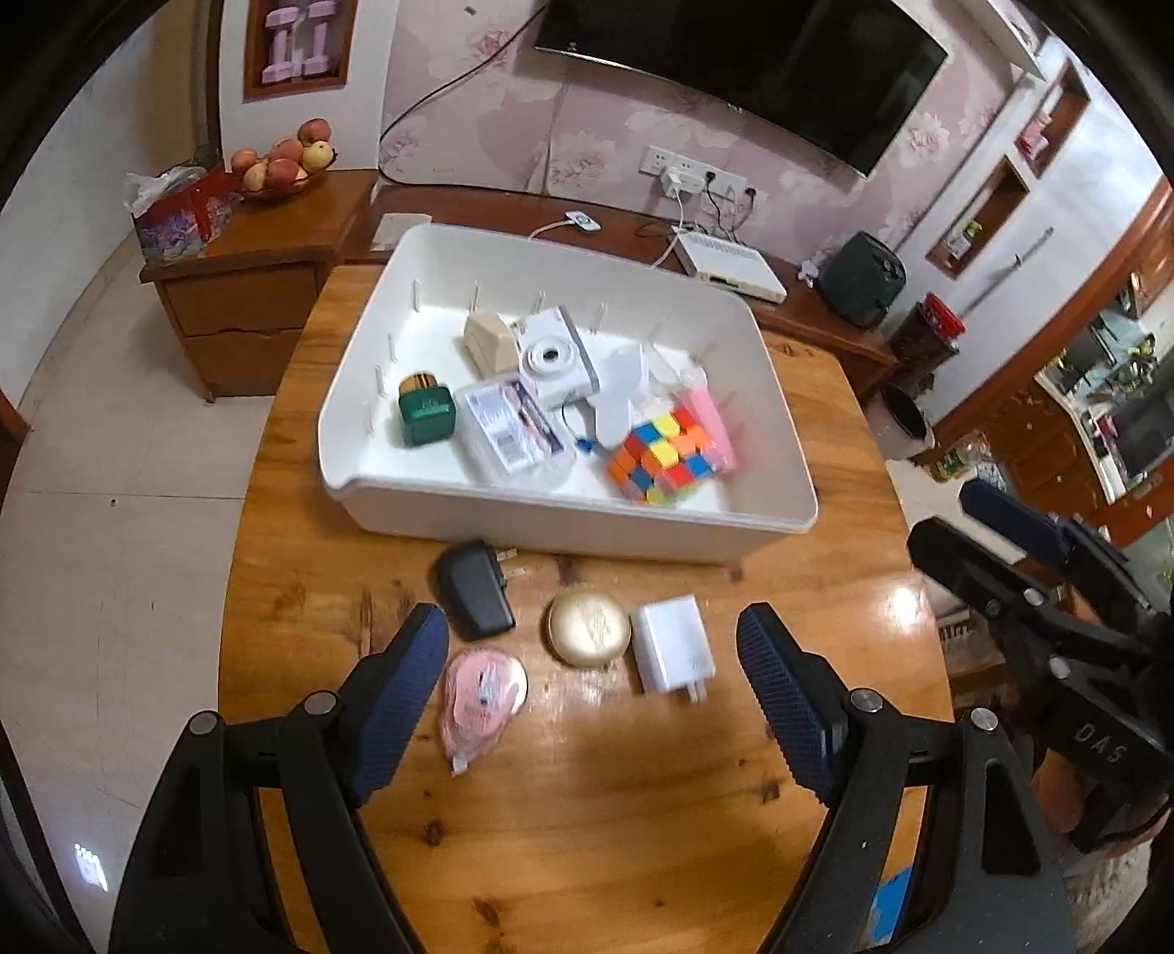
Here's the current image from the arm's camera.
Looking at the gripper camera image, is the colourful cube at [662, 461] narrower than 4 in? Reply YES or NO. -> YES
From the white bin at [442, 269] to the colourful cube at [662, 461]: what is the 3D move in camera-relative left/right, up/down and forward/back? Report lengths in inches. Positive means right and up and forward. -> (6.8, -6.7, -1.9)
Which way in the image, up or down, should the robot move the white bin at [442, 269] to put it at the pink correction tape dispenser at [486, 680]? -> down
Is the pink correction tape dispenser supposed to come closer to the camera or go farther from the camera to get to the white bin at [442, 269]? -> farther
